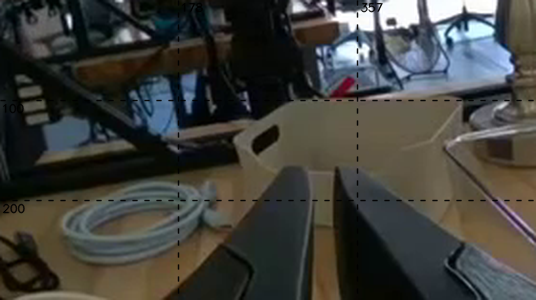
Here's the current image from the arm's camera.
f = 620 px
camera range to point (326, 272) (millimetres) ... 498
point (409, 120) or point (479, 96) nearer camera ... point (409, 120)
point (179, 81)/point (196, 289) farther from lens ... point (179, 81)
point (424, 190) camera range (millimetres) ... 527
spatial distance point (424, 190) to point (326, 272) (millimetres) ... 109
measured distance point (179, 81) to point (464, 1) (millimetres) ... 3133
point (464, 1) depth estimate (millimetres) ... 4395
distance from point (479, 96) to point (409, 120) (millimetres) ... 238
